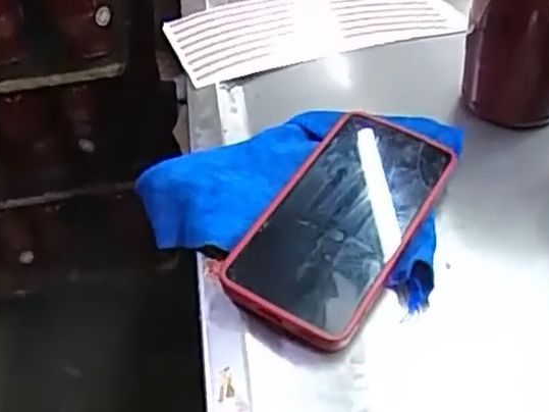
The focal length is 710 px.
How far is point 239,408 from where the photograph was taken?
0.351 meters

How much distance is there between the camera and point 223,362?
0.369 meters

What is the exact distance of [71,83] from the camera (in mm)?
971

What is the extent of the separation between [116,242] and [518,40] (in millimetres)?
800

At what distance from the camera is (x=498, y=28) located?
0.509 metres

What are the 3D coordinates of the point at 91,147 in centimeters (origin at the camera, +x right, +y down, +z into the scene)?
(-27.2, -8.7, 104.4)

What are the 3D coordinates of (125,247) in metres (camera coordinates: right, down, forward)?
(-0.247, 0.069, 1.170)

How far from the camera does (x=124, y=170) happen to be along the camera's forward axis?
3.471 ft

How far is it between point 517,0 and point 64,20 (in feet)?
2.040

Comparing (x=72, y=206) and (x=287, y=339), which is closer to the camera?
(x=287, y=339)

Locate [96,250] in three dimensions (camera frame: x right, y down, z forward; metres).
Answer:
(-0.299, 0.074, 1.178)

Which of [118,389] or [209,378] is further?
[118,389]

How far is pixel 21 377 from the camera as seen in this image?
46.09 inches

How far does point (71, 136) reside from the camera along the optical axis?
1.027 metres

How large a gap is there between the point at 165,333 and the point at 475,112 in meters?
0.776

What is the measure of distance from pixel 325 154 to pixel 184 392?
2.568 ft

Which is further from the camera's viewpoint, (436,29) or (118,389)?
(118,389)

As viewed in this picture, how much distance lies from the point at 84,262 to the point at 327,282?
88.4cm

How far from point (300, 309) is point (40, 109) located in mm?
740

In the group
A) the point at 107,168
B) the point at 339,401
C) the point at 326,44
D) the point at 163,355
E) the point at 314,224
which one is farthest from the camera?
the point at 163,355

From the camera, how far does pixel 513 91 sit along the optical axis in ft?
1.708

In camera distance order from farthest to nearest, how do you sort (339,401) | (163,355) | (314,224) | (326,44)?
(163,355), (326,44), (314,224), (339,401)

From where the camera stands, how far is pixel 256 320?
1.276ft
